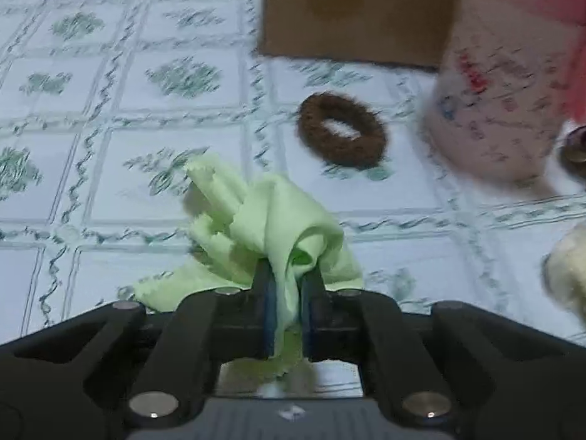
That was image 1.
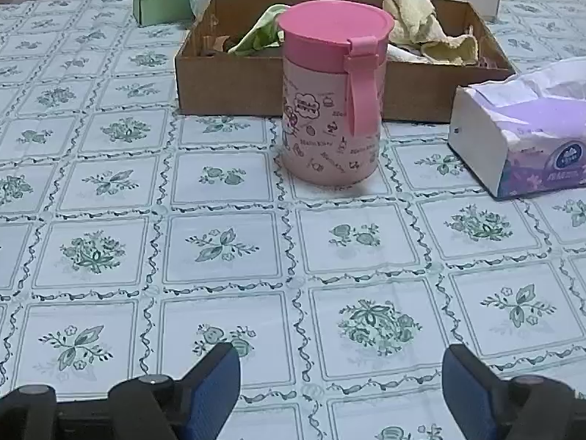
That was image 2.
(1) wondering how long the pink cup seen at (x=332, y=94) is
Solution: around 15.9 cm
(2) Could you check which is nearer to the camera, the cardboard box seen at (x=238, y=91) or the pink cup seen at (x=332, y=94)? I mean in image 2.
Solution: the pink cup
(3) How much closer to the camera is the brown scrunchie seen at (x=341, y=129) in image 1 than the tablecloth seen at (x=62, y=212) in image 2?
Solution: 14.3 cm
